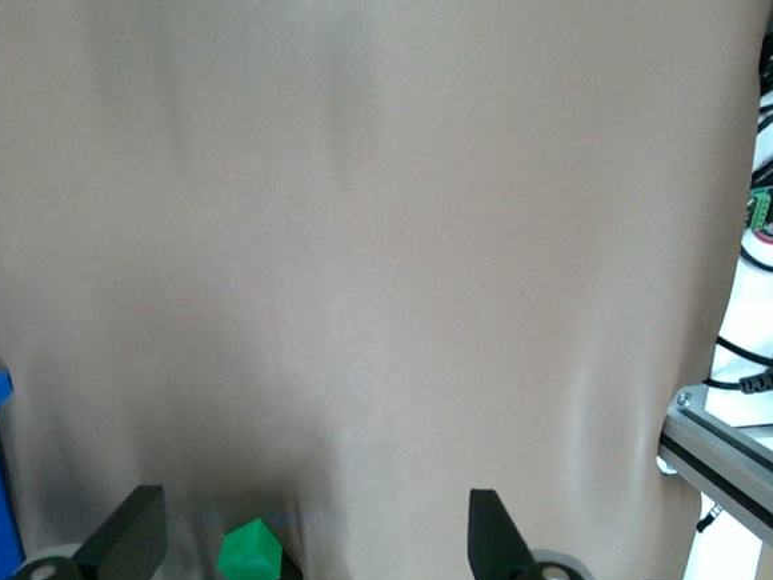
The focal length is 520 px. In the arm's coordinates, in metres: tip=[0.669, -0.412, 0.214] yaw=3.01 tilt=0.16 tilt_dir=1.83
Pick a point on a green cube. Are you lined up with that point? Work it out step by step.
Green cube: at (248, 558)
Going straight down, the gripper lands at: (317, 341)
Gap right in the picture: about -0.057 m
Gap up in the picture: about -0.156 m
Picture right, in the arm's axes = (cos(yaw), sin(yaw)) = (cos(3.01), sin(3.01)) = (-0.991, 0.131)
Picture up, in the arm's axes = (-sin(yaw), cos(yaw)) = (-0.131, -0.991)
Move = gap right * picture right + gap up * picture up = -0.057 * (-0.991, 0.131) + (-0.156) * (-0.131, -0.991) = (0.077, 0.147) m
New position = tip + move = (0.669, -0.412) + (0.077, 0.147) = (0.746, -0.265) m
Length of the move = sqrt(0.077^2 + 0.147^2) = 0.166 m
Lined up (within 0.02 m)? 0.166 >= 0.02, so no
